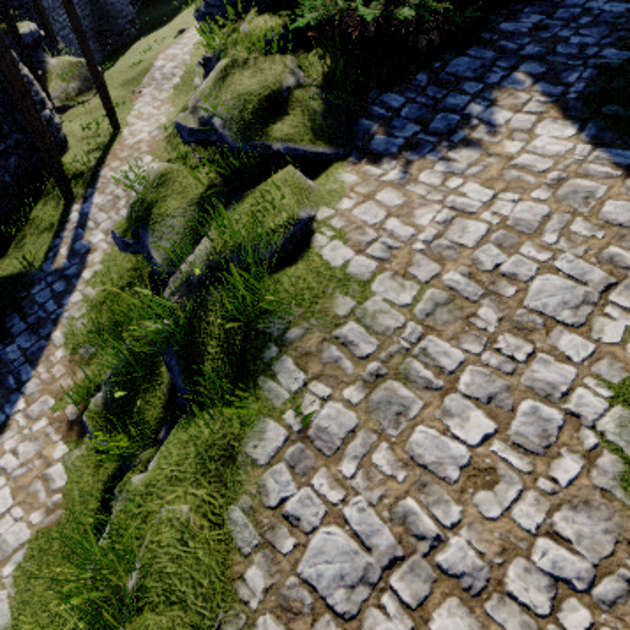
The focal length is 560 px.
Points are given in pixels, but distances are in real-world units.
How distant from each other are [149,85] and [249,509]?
51.9 feet

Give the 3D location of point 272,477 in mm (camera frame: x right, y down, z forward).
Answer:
(-355, 1240, 4615)

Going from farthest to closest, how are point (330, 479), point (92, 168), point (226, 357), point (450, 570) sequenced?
point (92, 168)
point (226, 357)
point (330, 479)
point (450, 570)

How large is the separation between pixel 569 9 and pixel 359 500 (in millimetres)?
7364

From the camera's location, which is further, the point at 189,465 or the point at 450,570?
the point at 189,465

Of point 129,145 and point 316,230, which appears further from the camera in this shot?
point 129,145

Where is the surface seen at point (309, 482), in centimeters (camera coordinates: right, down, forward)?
(-7, 125, 455)

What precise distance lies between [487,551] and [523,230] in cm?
288

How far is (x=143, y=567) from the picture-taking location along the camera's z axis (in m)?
4.20

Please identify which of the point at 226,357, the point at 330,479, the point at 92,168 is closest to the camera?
the point at 330,479

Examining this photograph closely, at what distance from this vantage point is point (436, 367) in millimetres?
4919

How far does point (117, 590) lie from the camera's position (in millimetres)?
4403

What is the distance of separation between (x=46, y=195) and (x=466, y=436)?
11233mm

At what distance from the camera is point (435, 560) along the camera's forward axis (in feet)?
13.6

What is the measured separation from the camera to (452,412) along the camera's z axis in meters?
4.70

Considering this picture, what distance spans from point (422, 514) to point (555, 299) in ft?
6.99

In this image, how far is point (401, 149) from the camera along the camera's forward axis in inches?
267

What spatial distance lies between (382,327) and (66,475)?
4.54 metres

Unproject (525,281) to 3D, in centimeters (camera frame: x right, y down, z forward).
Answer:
(182, -33, 523)

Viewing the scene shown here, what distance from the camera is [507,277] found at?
5.29 meters

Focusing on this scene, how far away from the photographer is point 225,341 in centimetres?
556

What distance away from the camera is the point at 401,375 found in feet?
16.2

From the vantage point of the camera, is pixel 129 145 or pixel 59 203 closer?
pixel 59 203
